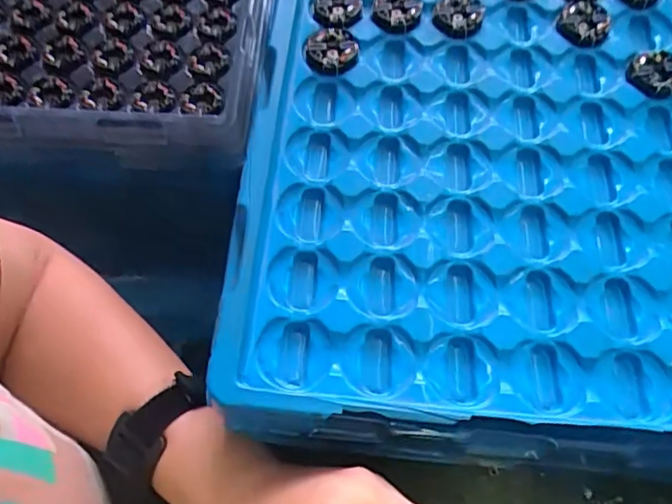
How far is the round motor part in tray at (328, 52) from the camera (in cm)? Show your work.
Opposite edges: (303, 50), (359, 50)
Real size ≈ 3.5 cm
Apparent size = 359 - 303 = 56 px
Focal length ≈ 560 px
Distance from the camera = focal length · real size / apparent size = 560 · 3.5 / 56 = 35.0 cm
